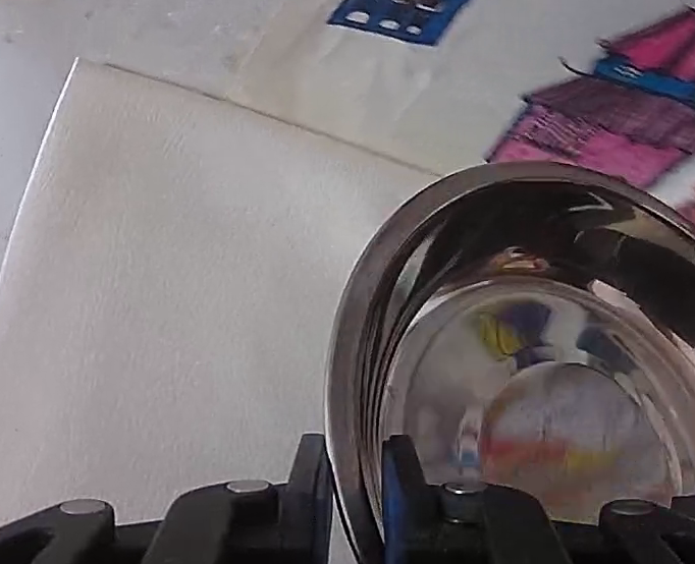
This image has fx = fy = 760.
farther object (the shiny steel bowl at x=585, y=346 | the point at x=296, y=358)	the point at x=296, y=358
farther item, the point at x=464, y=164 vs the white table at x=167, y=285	the point at x=464, y=164
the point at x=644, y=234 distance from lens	18.2 cm
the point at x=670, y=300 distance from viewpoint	18.4 cm
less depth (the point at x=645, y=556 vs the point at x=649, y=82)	the point at x=645, y=556
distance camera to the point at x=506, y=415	17.0 cm
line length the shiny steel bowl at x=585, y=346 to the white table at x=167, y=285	12.7 cm
